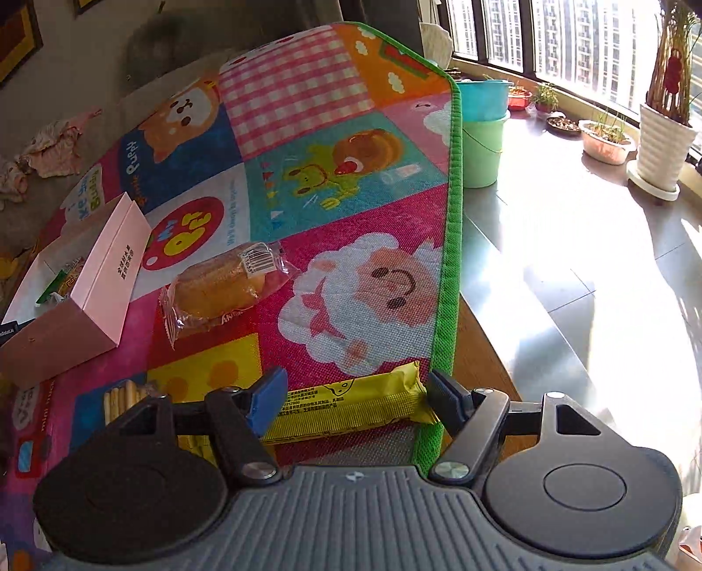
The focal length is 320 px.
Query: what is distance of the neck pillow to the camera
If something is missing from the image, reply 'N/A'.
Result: N/A
Query: What depth would a depth sensor at the camera report for the spot at pixel <475, 116>?
Result: 42.4 inches.
Query: Does the photo show a wrapped bread roll?
Result: Yes.
Query: closer one? the spot at pixel <338, 69> / the spot at pixel <621, 210>
Result: The spot at pixel <338, 69>.
Query: depth of the pink box
If something is missing from the image, reply 'N/A'.
Result: 10.0 inches.
